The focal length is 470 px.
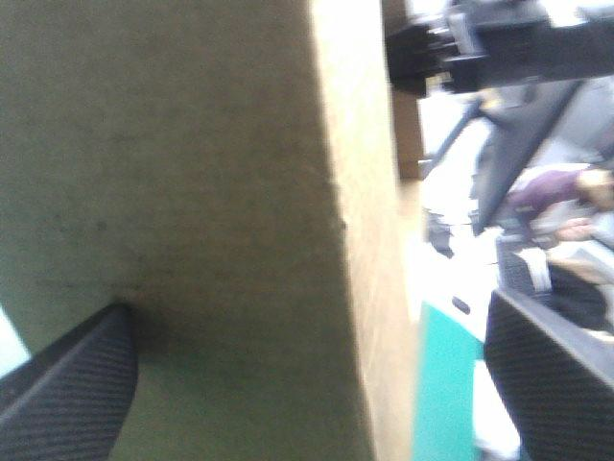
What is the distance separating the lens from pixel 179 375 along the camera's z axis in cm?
12.4

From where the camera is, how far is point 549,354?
0.301ft

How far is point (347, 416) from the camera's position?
0.11m

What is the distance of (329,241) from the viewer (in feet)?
0.31

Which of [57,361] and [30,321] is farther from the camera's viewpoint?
[30,321]

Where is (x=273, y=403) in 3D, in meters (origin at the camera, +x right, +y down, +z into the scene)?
(-0.007, 0.049, 0.119)

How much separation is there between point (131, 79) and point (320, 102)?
3.8cm

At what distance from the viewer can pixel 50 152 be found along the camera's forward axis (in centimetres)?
10.5

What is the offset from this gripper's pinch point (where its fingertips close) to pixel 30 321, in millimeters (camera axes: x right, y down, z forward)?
(-77, 0, 12)

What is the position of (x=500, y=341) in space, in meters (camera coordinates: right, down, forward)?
(0.046, 0.031, 0.111)

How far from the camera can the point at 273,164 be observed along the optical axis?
92mm

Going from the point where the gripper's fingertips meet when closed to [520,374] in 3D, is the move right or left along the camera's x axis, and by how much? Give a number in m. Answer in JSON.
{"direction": "right", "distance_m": 0.045}

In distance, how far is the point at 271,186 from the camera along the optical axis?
0.307 ft

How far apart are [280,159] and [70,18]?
48 millimetres

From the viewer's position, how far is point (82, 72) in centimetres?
9.5

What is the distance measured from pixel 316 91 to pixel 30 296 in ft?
0.32

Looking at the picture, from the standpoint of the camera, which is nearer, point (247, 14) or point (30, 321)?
point (247, 14)

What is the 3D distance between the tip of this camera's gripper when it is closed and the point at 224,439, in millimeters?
40

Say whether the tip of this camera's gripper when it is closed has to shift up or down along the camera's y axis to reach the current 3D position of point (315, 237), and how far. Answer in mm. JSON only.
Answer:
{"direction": "up", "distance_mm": 25}

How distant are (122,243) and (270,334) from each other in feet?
0.13

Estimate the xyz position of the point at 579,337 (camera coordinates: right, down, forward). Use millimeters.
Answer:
(52, 25, 91)

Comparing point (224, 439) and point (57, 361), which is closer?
point (57, 361)

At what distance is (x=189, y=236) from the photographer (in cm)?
10.4

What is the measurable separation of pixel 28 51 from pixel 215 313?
0.222ft
